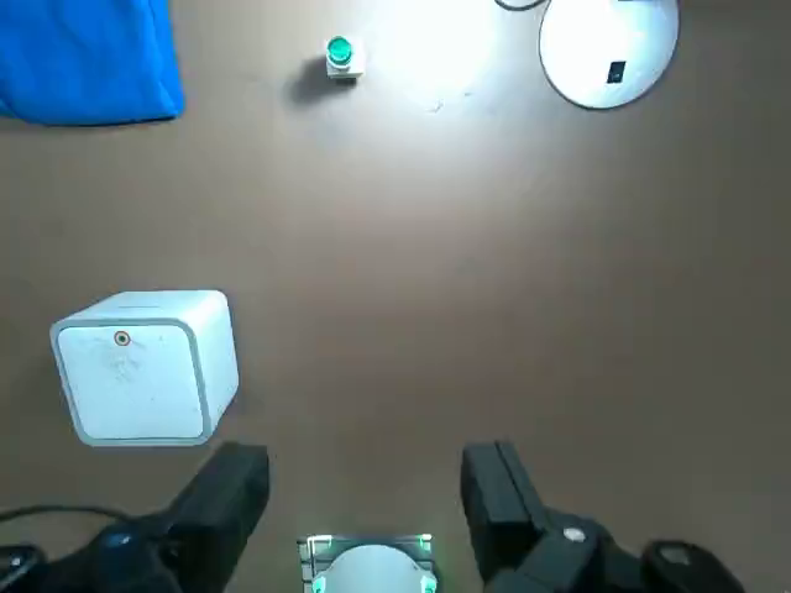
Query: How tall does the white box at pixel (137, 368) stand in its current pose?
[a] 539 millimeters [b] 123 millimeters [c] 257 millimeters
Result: b
